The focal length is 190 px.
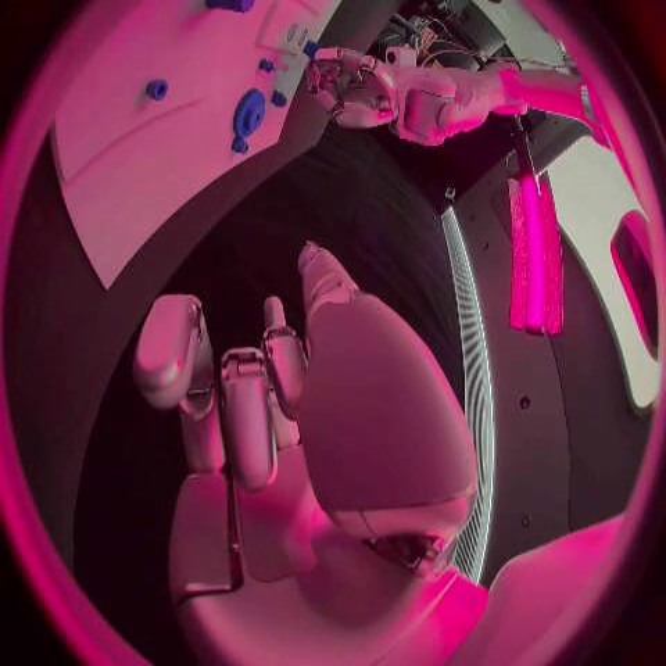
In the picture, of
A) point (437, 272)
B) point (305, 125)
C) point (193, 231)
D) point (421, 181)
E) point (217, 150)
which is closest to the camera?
point (217, 150)

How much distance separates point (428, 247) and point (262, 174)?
1786 mm

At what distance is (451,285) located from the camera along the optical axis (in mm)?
1736

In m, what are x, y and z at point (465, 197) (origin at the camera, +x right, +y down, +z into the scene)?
(2.111, -1.675, 2.132)

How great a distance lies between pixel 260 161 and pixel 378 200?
4.524 ft

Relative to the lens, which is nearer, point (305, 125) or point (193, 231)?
point (193, 231)

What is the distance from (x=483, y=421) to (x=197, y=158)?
1758 mm

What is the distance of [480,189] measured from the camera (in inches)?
73.41

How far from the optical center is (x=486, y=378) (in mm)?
1184

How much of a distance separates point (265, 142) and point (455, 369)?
1.631 m

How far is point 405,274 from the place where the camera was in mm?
1270

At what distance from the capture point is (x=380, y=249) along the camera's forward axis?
3.930 ft

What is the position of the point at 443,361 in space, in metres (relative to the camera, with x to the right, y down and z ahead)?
(0.838, 0.163, 1.209)

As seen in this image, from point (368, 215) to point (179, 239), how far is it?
129.6 centimetres

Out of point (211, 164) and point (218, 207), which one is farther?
point (218, 207)

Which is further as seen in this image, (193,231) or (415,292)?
(415,292)

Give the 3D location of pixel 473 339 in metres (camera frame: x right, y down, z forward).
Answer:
(1.314, 0.041, 1.391)

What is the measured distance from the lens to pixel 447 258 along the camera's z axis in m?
1.932

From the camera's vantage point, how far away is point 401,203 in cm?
168.2

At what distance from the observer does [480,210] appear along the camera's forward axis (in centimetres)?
178.8

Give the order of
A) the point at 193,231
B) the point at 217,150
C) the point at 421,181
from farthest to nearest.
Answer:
1. the point at 421,181
2. the point at 193,231
3. the point at 217,150

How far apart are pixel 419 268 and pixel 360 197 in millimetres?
668

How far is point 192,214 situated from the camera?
21.7cm
